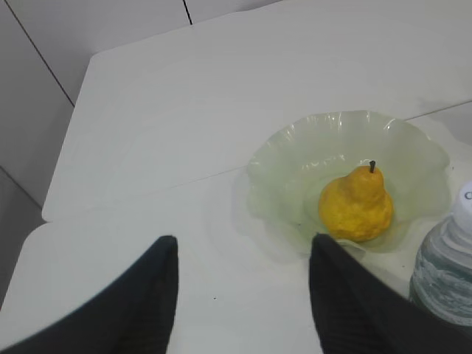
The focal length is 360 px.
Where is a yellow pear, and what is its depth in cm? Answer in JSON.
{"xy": [355, 204], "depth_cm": 35.5}
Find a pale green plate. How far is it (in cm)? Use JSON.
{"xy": [318, 149], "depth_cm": 48.3}
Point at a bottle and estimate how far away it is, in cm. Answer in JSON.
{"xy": [441, 278], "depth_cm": 23.4}
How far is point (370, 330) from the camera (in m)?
0.072
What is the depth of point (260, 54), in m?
0.760
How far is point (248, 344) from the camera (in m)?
0.344
